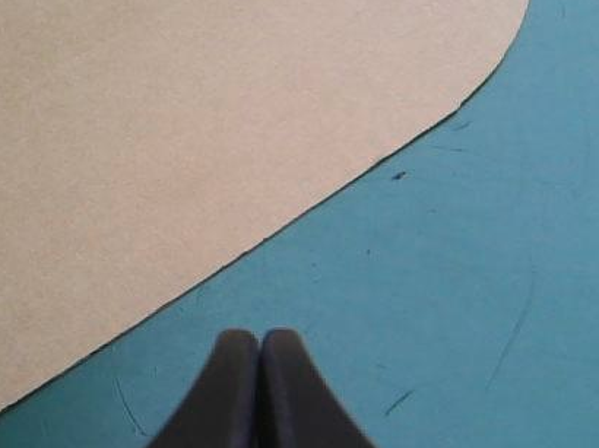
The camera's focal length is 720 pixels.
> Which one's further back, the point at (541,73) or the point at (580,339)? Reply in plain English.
Seen from the camera, of the point at (541,73) and the point at (580,339) the further one is the point at (541,73).
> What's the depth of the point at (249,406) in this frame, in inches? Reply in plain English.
Measured from the camera, the point at (249,406) is 3.7 in away.
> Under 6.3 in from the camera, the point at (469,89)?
nope
